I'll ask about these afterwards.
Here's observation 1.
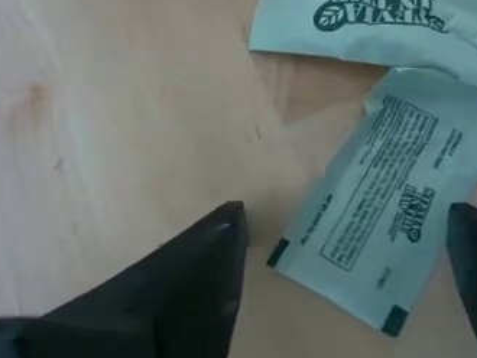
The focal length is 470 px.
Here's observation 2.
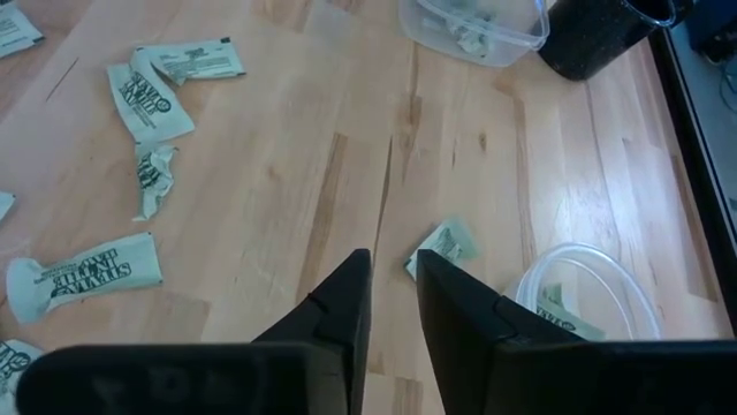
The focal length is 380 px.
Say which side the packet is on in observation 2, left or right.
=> left
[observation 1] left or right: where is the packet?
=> right
